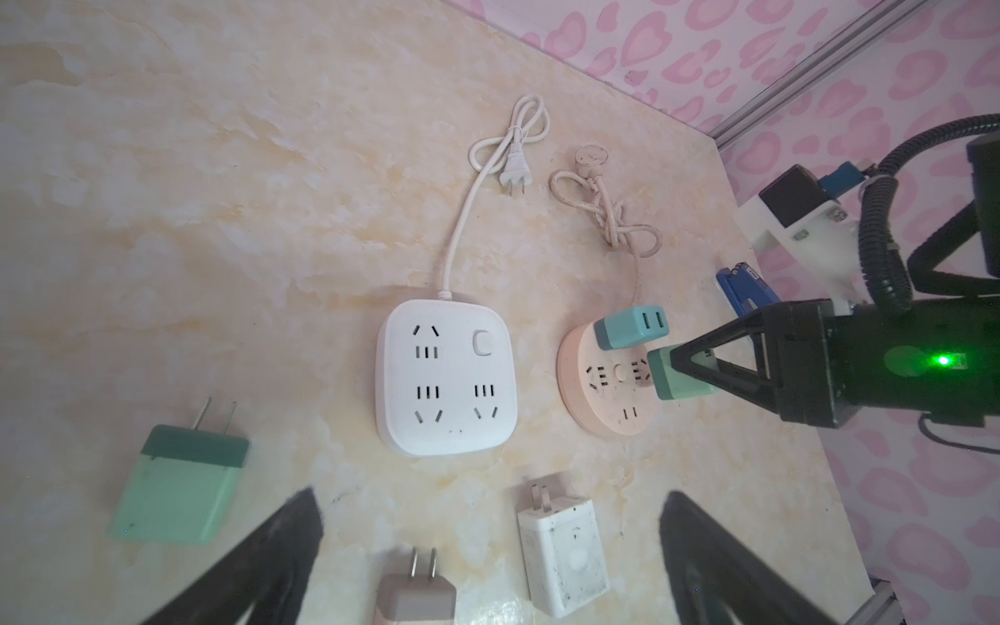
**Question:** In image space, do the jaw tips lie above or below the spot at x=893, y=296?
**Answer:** Below.

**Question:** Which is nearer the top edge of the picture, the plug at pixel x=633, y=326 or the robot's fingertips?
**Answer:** The plug at pixel x=633, y=326.

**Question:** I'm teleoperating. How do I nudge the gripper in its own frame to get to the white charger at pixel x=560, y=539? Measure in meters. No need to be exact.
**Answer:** Right by 0.05 m, down by 0.15 m and forward by 0.09 m.

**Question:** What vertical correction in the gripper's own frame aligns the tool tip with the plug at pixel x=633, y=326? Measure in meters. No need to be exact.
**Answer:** Down by 0.05 m.

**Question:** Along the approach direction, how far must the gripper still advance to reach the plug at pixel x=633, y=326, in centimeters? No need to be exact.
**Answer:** 19 cm.

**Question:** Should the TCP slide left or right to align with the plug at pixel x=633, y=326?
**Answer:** Right.

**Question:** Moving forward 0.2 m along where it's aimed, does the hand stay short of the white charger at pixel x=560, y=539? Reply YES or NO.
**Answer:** NO.

